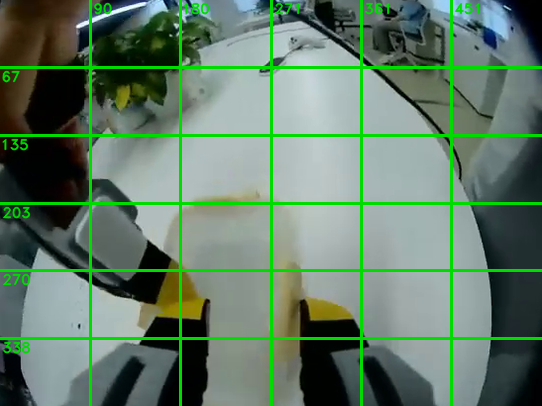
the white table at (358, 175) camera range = 234 mm
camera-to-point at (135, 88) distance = 337 mm
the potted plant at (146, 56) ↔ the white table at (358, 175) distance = 484 mm
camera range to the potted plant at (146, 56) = 317 mm
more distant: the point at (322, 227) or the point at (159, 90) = the point at (159, 90)
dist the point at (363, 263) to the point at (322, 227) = 58 mm
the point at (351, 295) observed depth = 165 mm
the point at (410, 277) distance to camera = 155 mm
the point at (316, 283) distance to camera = 180 mm
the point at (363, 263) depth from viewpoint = 178 mm
